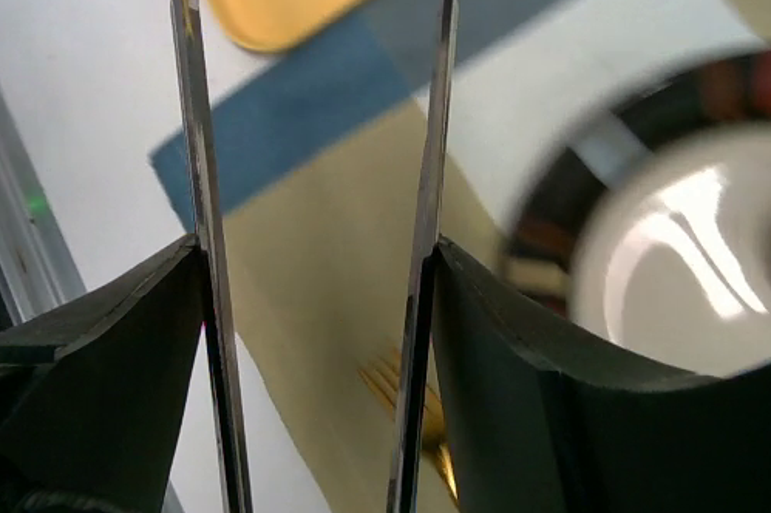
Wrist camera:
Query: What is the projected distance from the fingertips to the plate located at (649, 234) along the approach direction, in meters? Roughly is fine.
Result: 0.07 m from the fingertips.
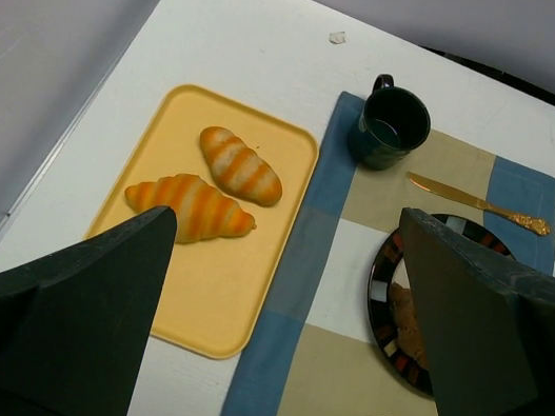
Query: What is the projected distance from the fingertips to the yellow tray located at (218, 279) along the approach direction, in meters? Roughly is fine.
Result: 0.13 m from the fingertips.
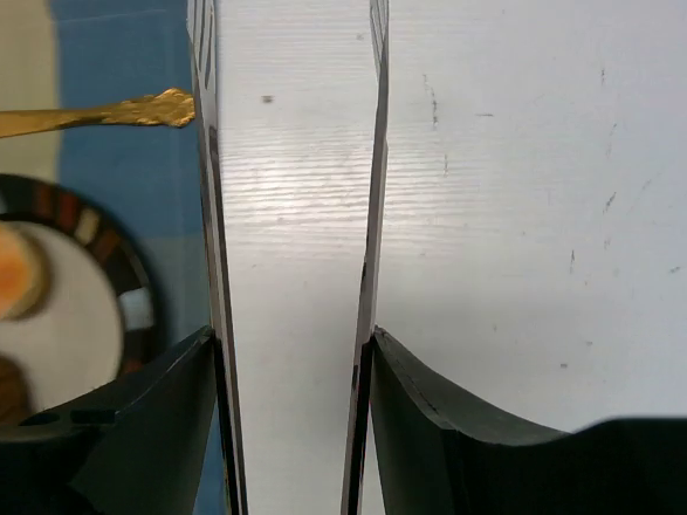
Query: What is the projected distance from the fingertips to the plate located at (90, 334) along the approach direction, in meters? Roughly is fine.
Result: 0.10 m from the fingertips.
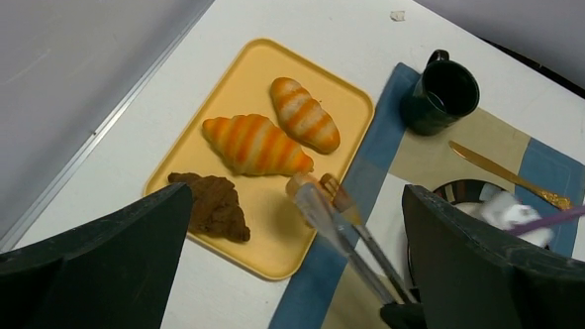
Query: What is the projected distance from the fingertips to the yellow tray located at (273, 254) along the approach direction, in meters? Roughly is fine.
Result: 0.13 m from the fingertips.
